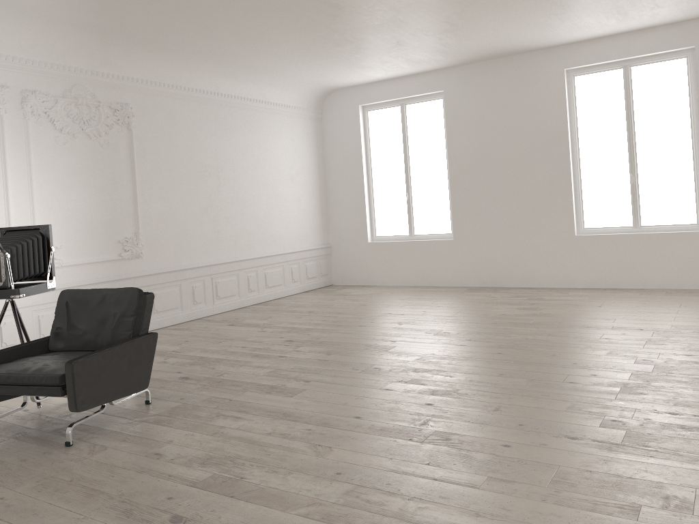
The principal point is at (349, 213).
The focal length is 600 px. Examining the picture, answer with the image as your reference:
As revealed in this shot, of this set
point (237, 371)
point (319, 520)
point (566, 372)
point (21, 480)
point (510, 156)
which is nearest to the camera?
point (319, 520)

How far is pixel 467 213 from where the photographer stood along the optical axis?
34.2ft

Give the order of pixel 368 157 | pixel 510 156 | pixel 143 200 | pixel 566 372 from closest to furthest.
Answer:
1. pixel 566 372
2. pixel 143 200
3. pixel 510 156
4. pixel 368 157

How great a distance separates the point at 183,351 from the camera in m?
6.84

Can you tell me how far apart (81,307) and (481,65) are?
760cm

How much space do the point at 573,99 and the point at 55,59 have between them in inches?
293

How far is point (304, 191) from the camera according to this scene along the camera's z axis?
37.4 ft

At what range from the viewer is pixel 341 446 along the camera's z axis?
3.76 metres

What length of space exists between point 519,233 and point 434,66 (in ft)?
10.4

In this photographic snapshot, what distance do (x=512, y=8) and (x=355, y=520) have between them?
6413 mm

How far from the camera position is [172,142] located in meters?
8.76

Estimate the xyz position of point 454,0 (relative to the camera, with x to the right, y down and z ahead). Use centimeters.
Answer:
(122, -248, 701)

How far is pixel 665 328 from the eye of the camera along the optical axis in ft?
20.8

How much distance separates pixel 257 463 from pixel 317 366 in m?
2.17

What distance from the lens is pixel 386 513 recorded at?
2.90m

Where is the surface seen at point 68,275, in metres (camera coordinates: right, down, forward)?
(-3.39, 0.74, 7.29)

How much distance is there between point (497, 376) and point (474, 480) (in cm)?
194

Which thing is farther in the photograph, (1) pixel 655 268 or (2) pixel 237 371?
(1) pixel 655 268

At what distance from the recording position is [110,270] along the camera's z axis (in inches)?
307

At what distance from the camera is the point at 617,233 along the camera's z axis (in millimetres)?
9307

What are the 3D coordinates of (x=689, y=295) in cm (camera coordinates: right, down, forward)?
(461, 111, 820)

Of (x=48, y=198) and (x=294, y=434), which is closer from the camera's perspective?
(x=294, y=434)

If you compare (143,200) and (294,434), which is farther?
(143,200)
